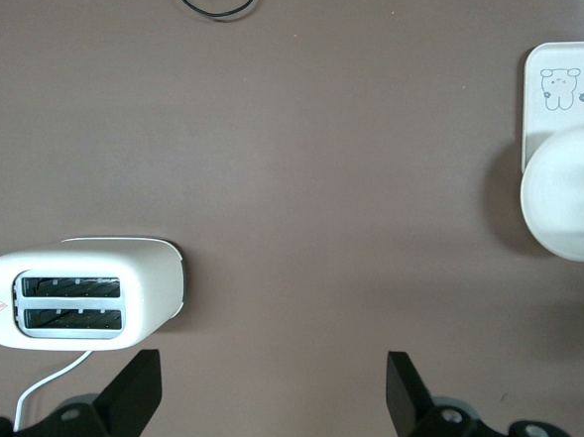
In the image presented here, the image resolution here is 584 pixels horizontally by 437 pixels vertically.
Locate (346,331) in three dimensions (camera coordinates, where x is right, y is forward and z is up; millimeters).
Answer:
(90, 631, -188)

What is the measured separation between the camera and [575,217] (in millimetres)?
597

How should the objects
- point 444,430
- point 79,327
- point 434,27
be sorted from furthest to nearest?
point 434,27, point 79,327, point 444,430

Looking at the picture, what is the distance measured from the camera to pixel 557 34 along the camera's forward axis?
593mm

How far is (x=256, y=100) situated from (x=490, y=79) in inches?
14.57

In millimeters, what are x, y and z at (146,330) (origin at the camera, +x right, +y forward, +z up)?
(-192, 502, -147)

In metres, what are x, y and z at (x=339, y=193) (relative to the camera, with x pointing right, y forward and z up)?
(0.077, 0.620, 0.040)

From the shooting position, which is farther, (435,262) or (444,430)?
(435,262)

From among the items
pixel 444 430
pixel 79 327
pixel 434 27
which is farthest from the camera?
pixel 434 27

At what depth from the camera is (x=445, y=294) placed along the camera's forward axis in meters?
0.62

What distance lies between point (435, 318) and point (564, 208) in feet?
0.88

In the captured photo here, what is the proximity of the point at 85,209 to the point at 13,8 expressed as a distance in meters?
0.34

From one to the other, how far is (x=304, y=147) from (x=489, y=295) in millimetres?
386

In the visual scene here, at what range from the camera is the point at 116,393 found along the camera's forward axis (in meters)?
0.12

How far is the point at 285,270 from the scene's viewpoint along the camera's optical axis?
0.63 m

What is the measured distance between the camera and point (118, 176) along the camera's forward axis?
63.6cm

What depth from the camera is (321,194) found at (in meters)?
0.62

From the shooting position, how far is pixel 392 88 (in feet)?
2.00

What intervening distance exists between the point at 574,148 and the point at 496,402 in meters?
0.43

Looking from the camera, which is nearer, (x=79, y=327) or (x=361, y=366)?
(x=79, y=327)

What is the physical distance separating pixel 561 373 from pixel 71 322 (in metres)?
0.76

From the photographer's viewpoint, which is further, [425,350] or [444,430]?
[425,350]

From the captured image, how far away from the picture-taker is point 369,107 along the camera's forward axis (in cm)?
61.1
